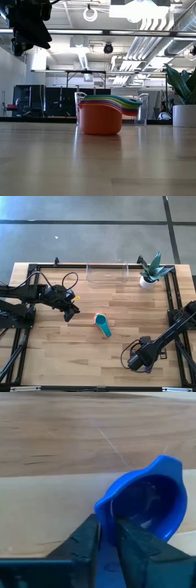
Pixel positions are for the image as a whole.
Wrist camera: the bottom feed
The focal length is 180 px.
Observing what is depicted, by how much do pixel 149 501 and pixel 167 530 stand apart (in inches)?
0.91

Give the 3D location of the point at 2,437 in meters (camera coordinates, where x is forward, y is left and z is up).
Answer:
(0.087, 0.048, 0.027)

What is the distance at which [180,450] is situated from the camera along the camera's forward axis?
0.405 ft

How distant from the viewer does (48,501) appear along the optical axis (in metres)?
0.106

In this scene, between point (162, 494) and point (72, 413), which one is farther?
point (162, 494)

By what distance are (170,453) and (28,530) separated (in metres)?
0.107

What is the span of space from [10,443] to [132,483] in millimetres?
73

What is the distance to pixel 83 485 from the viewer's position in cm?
10.9

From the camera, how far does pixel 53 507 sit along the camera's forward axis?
10.8 cm

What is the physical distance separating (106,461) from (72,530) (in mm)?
51

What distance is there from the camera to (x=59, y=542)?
11.7cm

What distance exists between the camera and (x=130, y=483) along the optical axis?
0.331 feet

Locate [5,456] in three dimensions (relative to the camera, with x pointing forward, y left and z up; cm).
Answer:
(9.0, 4.9, 1.8)

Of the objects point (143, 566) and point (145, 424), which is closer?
point (143, 566)

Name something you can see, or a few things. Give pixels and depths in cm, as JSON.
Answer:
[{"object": "separate blue measuring cup", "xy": [148, 501], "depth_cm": 12.0}]

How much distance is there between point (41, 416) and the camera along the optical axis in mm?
90

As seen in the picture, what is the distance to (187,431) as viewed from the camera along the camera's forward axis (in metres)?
0.121

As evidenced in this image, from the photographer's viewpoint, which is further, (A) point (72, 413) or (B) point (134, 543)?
(A) point (72, 413)
